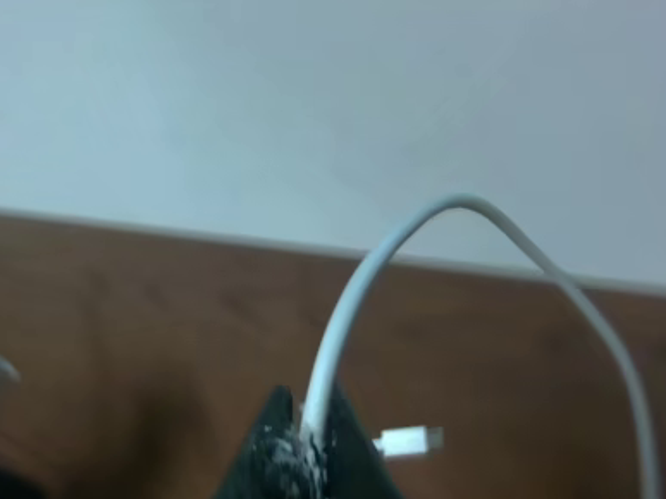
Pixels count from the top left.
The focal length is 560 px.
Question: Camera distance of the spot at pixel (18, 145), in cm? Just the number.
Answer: 75.3

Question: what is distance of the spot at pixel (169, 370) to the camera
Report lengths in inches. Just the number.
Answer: 22.0

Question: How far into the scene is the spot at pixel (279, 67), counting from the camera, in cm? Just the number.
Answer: 56.7

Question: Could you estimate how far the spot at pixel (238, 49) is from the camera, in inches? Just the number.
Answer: 22.4

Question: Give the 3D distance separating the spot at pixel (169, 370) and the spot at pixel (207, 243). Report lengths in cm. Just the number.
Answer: 21.5

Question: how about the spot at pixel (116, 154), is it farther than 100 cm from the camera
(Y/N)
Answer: N

